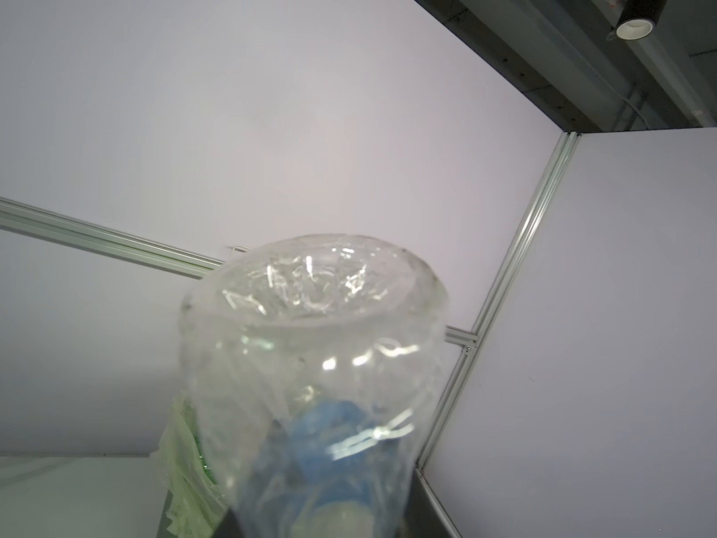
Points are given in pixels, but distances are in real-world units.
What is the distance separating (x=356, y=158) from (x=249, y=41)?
255 millimetres

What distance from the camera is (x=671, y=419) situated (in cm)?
56.8

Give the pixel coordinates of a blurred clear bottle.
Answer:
(312, 372)

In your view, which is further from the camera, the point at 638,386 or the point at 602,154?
the point at 602,154

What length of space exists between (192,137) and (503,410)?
2.930 feet

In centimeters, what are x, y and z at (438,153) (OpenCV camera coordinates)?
(17.3, -23.8, 67.7)

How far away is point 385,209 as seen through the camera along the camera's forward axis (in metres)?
0.66

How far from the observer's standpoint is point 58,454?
0.52 m

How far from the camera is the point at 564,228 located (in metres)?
0.79

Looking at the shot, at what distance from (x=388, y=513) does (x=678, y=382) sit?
2.482 ft

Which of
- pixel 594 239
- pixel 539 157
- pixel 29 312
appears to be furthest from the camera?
pixel 539 157

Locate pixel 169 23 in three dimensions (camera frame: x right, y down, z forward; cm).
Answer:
(-28.1, -34.2, 42.2)

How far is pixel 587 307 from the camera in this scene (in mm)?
709

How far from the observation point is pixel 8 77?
0.37m

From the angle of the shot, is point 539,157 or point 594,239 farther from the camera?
point 539,157

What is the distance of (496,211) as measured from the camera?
0.80m

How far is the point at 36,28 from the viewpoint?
1.198 feet

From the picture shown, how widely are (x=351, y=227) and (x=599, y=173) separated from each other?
602 mm
